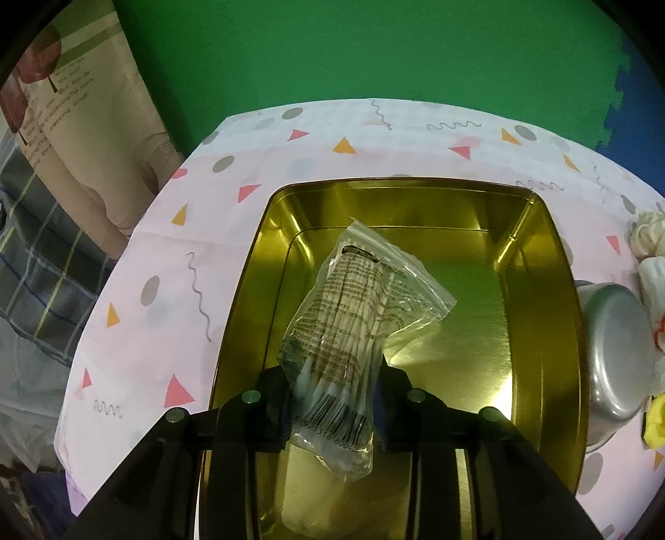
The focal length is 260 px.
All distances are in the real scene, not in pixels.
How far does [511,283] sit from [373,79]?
0.30 meters

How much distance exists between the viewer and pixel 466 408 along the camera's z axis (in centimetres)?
11.7

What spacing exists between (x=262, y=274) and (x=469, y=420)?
0.12 m

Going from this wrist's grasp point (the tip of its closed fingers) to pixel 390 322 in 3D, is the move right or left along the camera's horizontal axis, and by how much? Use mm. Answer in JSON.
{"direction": "right", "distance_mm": 31}

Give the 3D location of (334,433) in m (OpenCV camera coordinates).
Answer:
(0.001, 0.056, 0.082)

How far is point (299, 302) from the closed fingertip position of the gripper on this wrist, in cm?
4.7

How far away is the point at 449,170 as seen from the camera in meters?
0.20

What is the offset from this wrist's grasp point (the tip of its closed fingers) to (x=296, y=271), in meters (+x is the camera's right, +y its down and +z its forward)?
(-0.023, -0.042, 0.045)

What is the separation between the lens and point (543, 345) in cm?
10.7

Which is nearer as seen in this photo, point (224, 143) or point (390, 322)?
point (390, 322)

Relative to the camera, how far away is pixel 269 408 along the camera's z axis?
74 millimetres

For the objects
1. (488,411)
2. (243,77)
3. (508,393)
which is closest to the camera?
(488,411)

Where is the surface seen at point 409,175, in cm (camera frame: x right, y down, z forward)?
(6.8, -9.3, 20.3)

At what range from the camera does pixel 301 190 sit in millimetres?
154

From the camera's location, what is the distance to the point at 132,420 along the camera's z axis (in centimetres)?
14.5

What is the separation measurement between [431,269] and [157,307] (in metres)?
0.23

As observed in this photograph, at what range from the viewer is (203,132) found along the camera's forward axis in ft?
1.38

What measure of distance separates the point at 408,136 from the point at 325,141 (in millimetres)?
90

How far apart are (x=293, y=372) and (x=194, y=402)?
10.3 centimetres

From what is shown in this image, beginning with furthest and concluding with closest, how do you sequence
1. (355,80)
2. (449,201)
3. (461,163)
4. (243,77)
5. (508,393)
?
(243,77) → (355,80) → (461,163) → (449,201) → (508,393)

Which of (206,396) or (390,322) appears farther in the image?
(206,396)

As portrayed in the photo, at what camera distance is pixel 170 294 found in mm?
195

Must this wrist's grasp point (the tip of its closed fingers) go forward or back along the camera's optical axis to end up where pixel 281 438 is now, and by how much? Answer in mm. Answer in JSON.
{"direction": "back", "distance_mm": 64}

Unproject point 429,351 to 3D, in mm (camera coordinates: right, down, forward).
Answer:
(57, 40, 136)

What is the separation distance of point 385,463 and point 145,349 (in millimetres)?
205

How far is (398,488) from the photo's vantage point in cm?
10.3

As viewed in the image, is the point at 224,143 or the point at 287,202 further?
the point at 224,143
